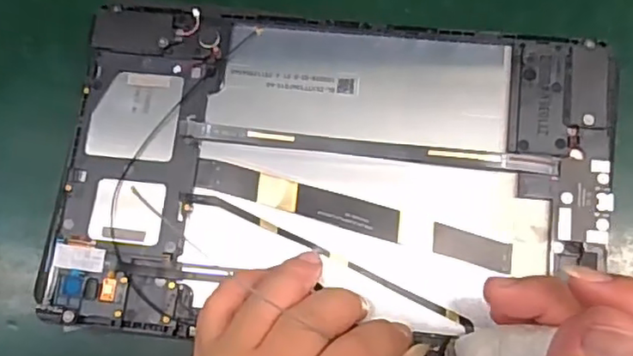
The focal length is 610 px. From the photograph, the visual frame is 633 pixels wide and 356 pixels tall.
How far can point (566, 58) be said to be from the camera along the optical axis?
27.0cm

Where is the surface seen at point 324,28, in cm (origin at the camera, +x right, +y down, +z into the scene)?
(0.4, -7.0, 28.6)

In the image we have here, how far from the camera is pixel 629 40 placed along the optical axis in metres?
0.297

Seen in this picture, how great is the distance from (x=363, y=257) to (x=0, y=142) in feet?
0.642

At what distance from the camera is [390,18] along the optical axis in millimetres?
306

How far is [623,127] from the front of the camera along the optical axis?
28.9 centimetres

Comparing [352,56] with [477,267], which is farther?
[352,56]

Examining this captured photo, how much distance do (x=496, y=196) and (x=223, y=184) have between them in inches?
4.78

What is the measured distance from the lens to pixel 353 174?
269 mm

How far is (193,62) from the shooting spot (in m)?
0.285

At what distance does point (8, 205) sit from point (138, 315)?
101mm

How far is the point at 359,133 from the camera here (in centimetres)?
27.4

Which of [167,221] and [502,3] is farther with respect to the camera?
[502,3]

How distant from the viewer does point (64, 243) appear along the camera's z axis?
0.272 m

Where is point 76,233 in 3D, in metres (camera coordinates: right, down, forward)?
(-0.107, 0.025, 0.273)

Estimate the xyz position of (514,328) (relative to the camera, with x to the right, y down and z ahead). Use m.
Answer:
(0.069, 0.053, 0.209)

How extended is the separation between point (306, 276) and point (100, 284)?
3.68 inches

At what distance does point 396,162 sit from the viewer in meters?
0.269

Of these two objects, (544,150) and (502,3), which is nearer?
(544,150)

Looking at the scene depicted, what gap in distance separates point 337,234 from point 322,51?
0.086 m

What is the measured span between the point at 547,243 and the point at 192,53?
0.181 metres
